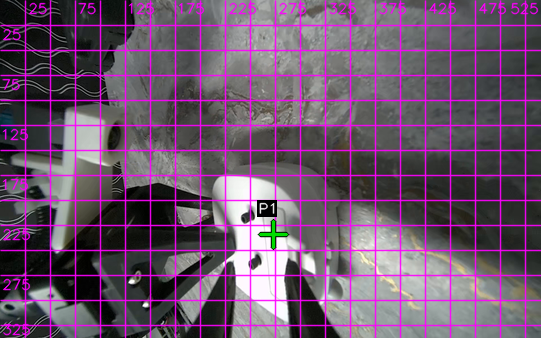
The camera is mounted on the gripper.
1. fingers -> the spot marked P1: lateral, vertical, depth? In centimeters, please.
Right 0.6 cm, up 0.5 cm and forward 1.9 cm.
